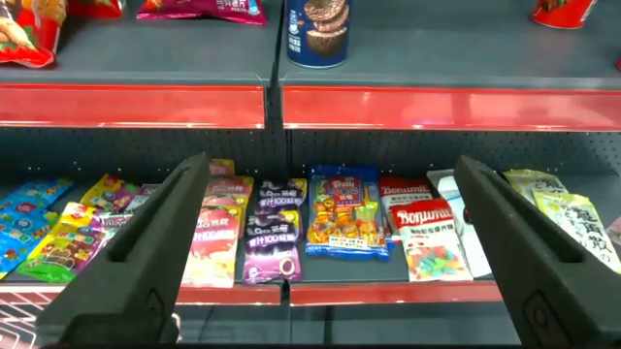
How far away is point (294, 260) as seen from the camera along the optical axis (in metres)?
0.60

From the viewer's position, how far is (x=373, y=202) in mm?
687

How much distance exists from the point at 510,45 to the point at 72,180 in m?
0.91

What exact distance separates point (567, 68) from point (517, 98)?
83 millimetres

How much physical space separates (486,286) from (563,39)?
44.1 cm

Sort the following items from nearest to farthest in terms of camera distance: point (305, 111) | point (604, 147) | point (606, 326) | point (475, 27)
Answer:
point (606, 326)
point (305, 111)
point (475, 27)
point (604, 147)

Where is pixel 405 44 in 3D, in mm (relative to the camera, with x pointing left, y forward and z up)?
(-109, 365, 161)

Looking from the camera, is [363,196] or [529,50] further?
[363,196]

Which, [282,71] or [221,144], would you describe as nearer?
[282,71]

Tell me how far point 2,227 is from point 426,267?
0.87 meters

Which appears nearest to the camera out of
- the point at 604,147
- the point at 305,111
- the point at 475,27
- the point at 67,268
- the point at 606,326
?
the point at 606,326

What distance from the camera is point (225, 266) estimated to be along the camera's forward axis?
0.59 metres

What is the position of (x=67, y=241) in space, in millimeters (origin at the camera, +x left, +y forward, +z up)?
(490, 627, -119)

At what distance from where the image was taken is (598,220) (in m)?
0.70

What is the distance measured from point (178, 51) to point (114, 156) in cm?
50.7

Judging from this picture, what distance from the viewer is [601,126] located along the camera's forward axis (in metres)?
0.32

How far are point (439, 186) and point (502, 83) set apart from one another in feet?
1.38

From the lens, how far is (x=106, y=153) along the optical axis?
2.359 ft

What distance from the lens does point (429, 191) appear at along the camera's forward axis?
0.73 m

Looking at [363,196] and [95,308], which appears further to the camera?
[363,196]

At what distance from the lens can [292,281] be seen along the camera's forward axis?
583 mm

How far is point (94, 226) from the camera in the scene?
65.0cm

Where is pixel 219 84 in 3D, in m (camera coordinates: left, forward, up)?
(0.085, 0.290, 0.090)
